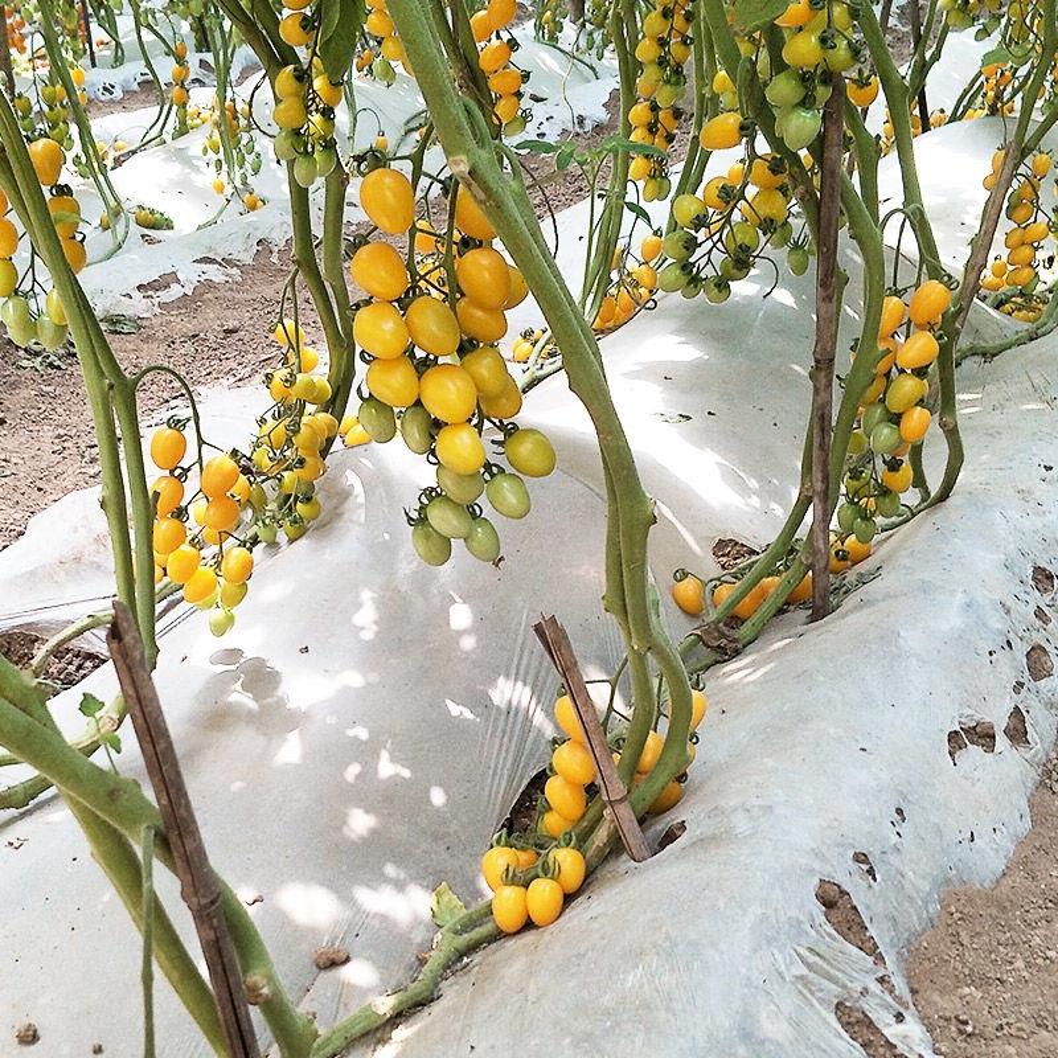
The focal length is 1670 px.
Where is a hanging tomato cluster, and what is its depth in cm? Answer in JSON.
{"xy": [442, 365], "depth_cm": 113.0}
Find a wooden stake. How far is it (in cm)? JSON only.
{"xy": [827, 336], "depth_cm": 153.8}
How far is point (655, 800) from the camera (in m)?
1.355
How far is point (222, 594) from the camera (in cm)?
161.3
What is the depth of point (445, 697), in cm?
160.1
